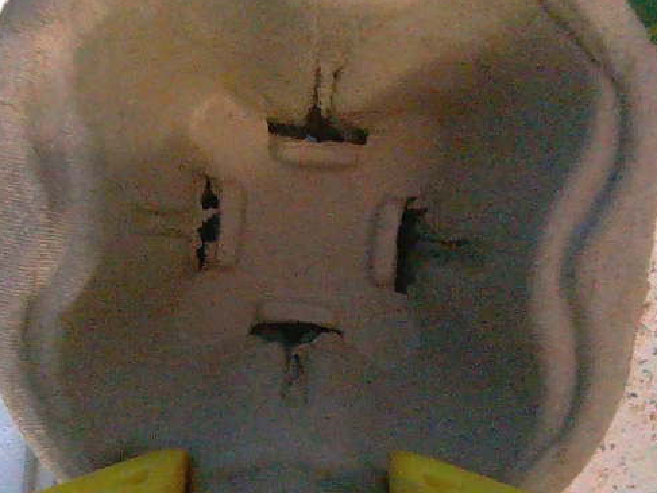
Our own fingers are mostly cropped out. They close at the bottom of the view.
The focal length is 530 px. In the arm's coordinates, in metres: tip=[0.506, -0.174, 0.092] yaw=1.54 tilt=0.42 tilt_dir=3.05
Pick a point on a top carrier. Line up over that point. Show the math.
Top carrier: pixel (305, 234)
Going straight down, the gripper lands at: (285, 480)
Gap right in the picture ≈ 0.005 m
Gap up in the picture ≈ 0.045 m
Picture right, in the arm's axes = (cos(yaw), sin(yaw)) = (cos(1.54), sin(1.54)) = (0.031, 1.000)
Picture up, in the arm's axes = (-sin(yaw), cos(yaw)) = (-1.000, 0.031)
Move = gap right * picture right + gap up * picture up = 0.005 * (0.031, 1.000) + 0.045 * (-1.000, 0.031) = (-0.045, 0.006) m
Goal = tip + move = (0.506, -0.174) + (-0.045, 0.006) = (0.461, -0.168) m
Length of the move = sqrt((-0.045)^2 + 0.006^2) = 0.045 m
Lined up before the move (within 0.02 m)? 0.045 >= 0.02, so no
